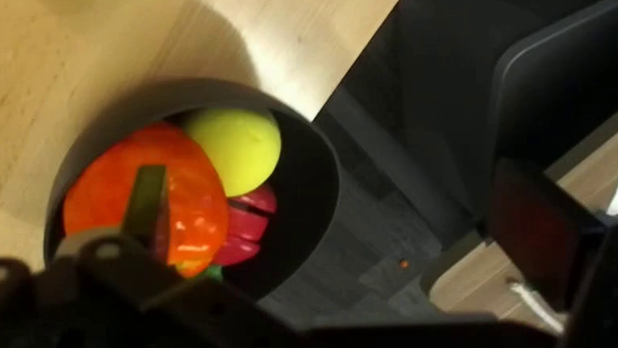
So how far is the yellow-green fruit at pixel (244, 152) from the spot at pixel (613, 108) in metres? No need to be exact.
~1.2 m
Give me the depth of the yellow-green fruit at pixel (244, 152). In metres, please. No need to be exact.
~0.3 m
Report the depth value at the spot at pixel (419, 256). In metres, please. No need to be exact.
~2.2 m
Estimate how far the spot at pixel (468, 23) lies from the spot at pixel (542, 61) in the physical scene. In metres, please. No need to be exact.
~0.2 m
